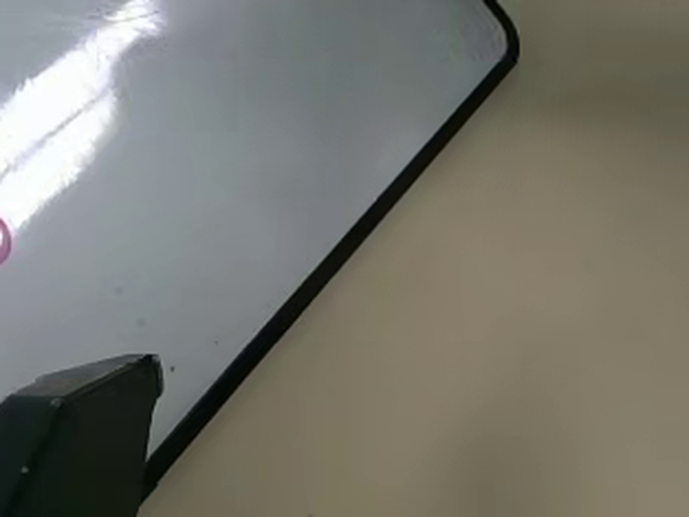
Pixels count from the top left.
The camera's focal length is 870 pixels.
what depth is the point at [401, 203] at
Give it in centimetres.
Around 25 centimetres.
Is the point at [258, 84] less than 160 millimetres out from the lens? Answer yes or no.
No.
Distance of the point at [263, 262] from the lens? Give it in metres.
Around 0.21 metres.
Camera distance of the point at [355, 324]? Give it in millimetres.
Around 219 millimetres.
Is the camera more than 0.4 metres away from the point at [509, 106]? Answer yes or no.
No.
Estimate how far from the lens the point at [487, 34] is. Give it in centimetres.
Around 27 centimetres.
